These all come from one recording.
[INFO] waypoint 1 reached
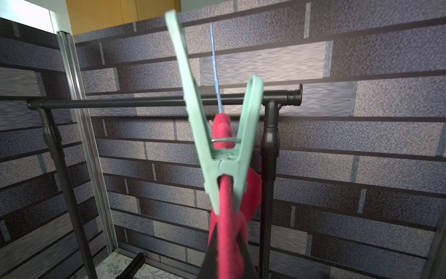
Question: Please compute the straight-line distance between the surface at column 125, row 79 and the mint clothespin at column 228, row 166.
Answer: 26.8 in

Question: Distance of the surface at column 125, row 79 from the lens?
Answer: 23.4 in

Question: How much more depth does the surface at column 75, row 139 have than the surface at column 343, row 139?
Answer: 9.8 in

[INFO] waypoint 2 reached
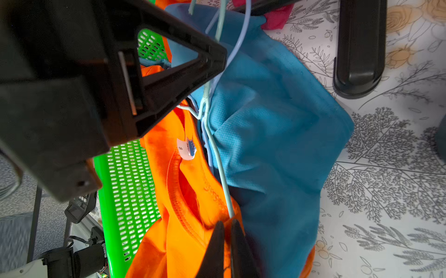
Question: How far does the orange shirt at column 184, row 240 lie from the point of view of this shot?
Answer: 6.3 in

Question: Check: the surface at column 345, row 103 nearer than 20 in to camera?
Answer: yes

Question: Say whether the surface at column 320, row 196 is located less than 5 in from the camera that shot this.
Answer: no

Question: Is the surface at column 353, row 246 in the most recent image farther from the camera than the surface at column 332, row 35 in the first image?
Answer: no

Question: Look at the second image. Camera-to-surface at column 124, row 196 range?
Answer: 11.4 in

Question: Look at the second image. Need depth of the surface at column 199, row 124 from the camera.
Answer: 5.9 in

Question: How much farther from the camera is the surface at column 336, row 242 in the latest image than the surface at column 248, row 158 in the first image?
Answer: 3.7 in

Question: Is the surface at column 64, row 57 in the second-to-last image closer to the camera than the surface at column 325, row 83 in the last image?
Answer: no

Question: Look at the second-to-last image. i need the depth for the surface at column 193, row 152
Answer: 22.8 in

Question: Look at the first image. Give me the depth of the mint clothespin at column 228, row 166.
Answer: 3.1 in

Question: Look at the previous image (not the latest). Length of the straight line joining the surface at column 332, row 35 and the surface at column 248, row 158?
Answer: 18.7 in

